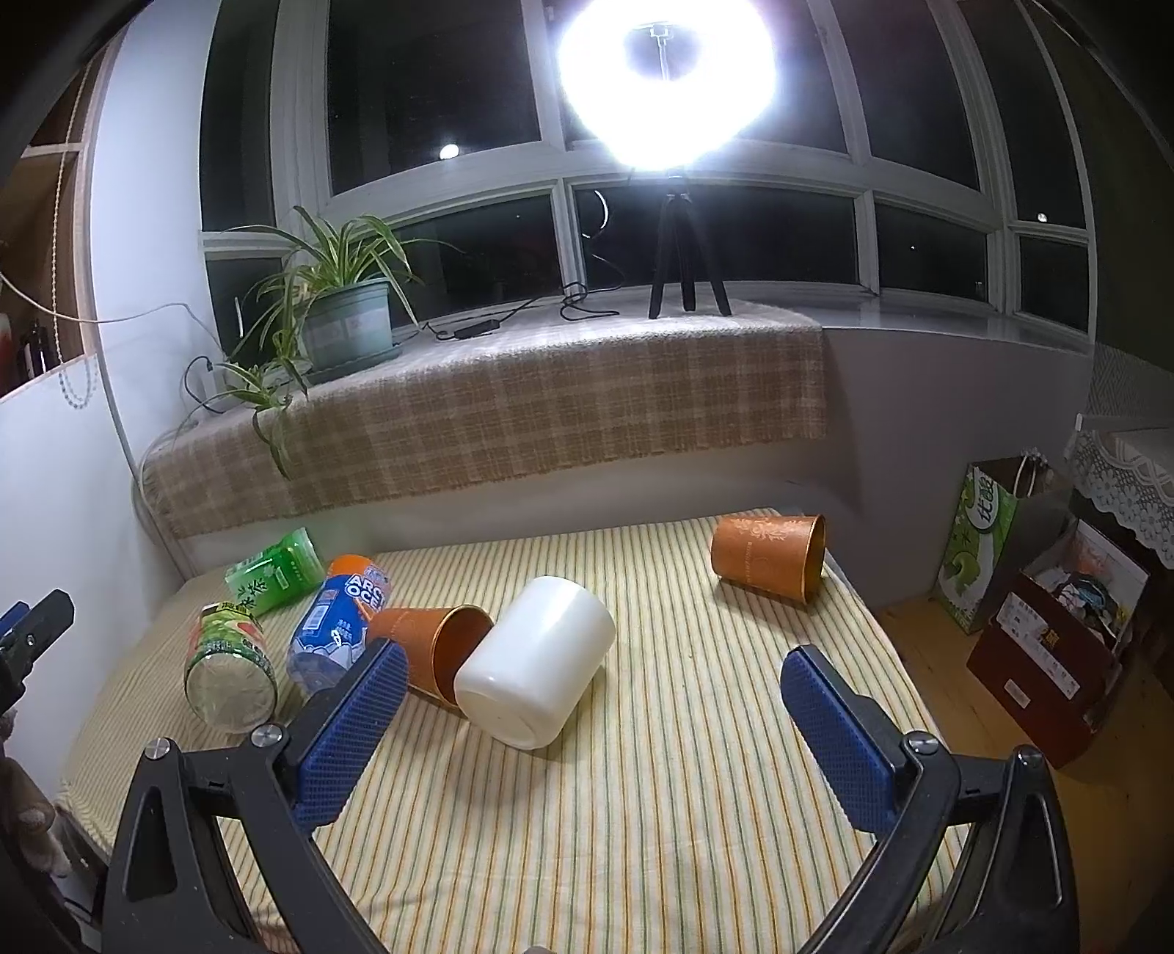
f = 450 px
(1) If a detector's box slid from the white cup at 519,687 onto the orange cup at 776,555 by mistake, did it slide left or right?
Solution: right
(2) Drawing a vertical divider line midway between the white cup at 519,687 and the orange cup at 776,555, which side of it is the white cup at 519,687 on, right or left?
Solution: left
